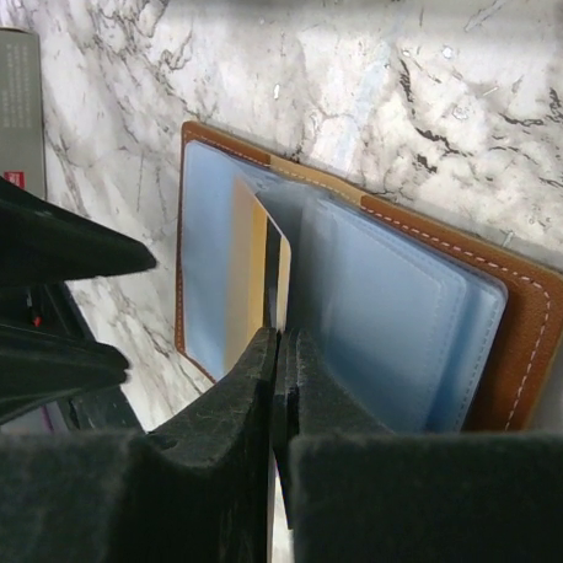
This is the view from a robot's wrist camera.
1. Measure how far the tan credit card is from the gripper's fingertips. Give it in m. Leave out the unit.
0.028
